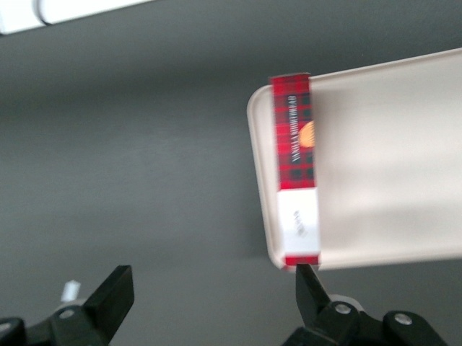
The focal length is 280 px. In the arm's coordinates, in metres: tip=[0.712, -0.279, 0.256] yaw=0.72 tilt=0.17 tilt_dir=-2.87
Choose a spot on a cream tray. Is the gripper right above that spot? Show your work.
Cream tray: pixel (390, 158)
Going straight down, the gripper lands at: (250, 197)
Offset right in the picture: about 0.187 m
Offset up in the picture: about 0.055 m
Picture right, in the arm's axes = (cos(yaw), sin(yaw)) = (cos(0.72), sin(0.72)) = (0.752, 0.659)
Picture up, in the arm's axes = (-sin(yaw), cos(yaw)) = (-0.659, 0.752)
Move = offset right * picture right + offset up * picture up = 0.187 * (0.752, 0.659) + 0.055 * (-0.659, 0.752) = (0.104, 0.165) m
New position = tip + move = (0.712, -0.279) + (0.104, 0.165) = (0.816, -0.114) m
Length of the move = sqrt(0.104^2 + 0.165^2) = 0.195 m
Lined up (within 0.02 m)? 0.195 >= 0.02, so no
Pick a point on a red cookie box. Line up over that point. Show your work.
Red cookie box: pixel (295, 166)
Going straight down, the gripper lands at: (250, 197)
Offset right in the picture: about 0.057 m
Offset up in the picture: about 0.051 m
Picture right, in the arm's axes = (cos(yaw), sin(yaw)) = (cos(0.72), sin(0.72)) = (0.752, 0.659)
Picture up, in the arm's axes = (-sin(yaw), cos(yaw)) = (-0.659, 0.752)
Move = offset right * picture right + offset up * picture up = 0.057 * (0.752, 0.659) + 0.051 * (-0.659, 0.752) = (0.009, 0.076) m
New position = tip + move = (0.712, -0.279) + (0.009, 0.076) = (0.721, -0.203) m
Length of the move = sqrt(0.009^2 + 0.076^2) = 0.077 m
Already lined up (within 0.02 m)? 0.077 >= 0.02, so no
